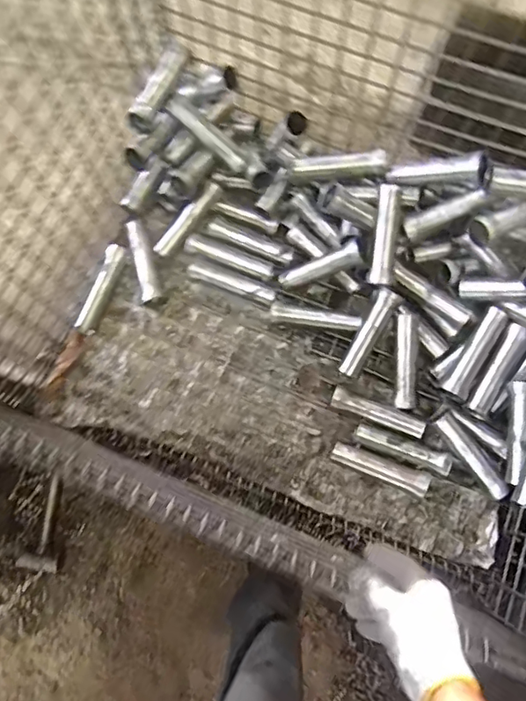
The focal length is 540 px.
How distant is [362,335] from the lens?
3.460 feet

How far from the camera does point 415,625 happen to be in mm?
472

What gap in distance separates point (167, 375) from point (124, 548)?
0.384 m

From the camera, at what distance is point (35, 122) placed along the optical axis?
761mm

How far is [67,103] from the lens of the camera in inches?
31.97

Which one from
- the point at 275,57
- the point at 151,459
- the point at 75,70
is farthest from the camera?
the point at 151,459

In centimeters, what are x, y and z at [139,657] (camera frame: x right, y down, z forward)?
(-25.2, 62.6, 109.2)

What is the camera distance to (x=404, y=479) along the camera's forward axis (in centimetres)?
99.4

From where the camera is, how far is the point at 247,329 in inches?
43.53

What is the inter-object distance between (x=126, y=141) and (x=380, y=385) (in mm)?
672

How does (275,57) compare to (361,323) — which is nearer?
(275,57)

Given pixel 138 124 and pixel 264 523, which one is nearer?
pixel 264 523

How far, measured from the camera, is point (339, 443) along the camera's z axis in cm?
103.1

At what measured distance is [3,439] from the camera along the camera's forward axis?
721 mm

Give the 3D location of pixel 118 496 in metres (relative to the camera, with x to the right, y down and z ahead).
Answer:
(-0.191, 0.193, 0.707)

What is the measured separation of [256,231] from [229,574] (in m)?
0.712

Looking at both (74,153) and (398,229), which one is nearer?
(74,153)

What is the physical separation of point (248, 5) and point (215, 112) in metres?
0.238

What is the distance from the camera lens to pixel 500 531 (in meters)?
0.986

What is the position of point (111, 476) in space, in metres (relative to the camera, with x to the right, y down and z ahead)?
(-0.202, 0.168, 0.715)

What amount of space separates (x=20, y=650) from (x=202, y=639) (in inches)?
14.64

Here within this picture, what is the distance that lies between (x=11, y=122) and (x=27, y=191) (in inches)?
4.36

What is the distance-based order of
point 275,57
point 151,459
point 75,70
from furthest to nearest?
point 151,459
point 275,57
point 75,70
